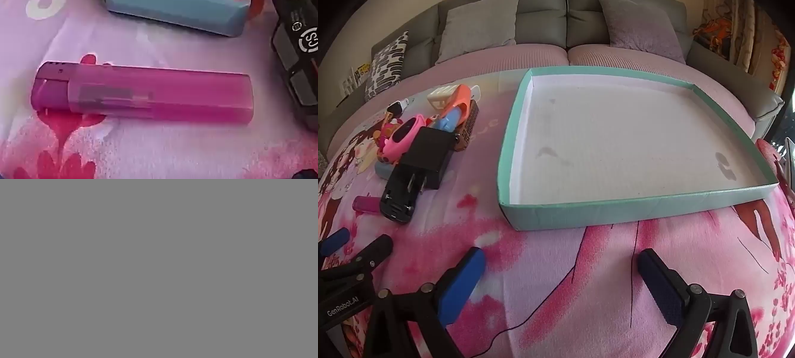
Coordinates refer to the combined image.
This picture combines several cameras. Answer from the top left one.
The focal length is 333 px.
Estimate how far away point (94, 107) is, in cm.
11.5
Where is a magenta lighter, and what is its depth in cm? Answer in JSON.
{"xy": [141, 93], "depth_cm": 11.5}
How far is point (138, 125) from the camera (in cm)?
11.6
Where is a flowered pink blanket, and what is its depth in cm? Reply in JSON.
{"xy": [147, 166], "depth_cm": 10.7}
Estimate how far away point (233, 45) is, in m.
0.138
